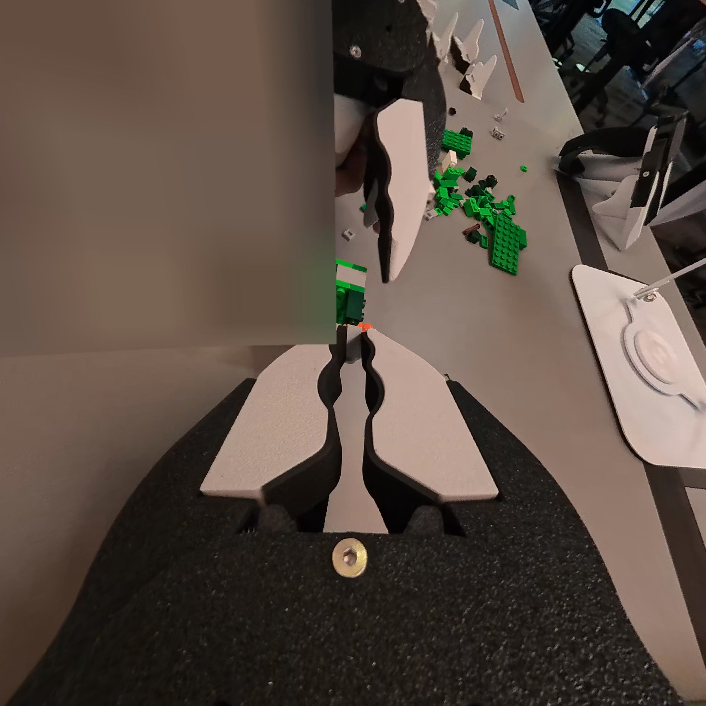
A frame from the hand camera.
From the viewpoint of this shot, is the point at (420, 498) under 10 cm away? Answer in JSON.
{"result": true}

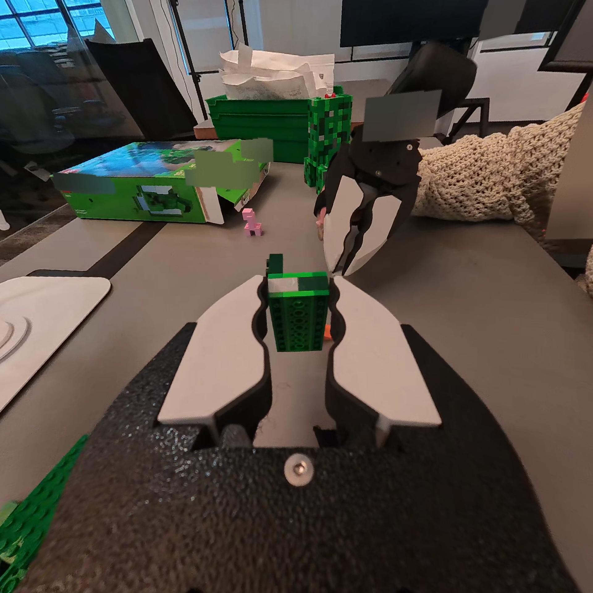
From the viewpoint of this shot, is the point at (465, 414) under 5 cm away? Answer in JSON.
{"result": false}

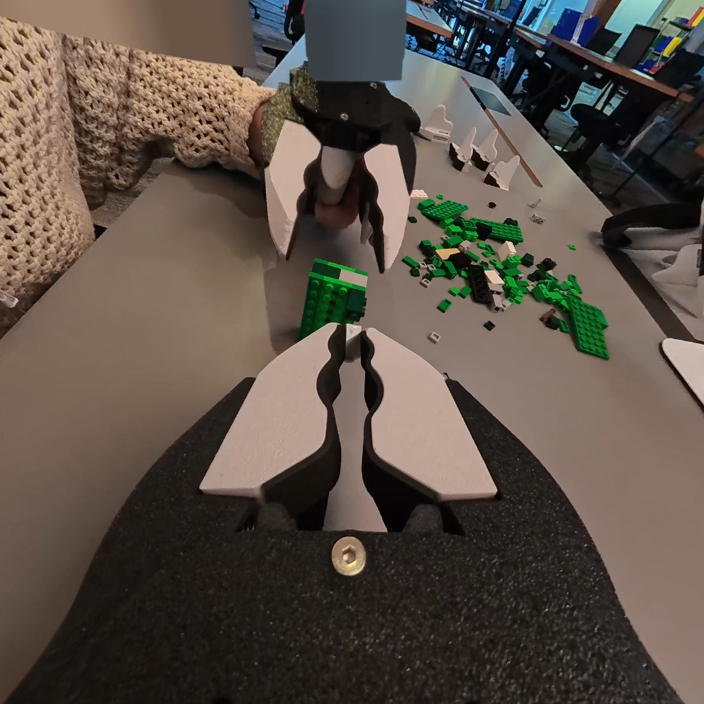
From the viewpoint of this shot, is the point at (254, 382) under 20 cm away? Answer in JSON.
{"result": true}

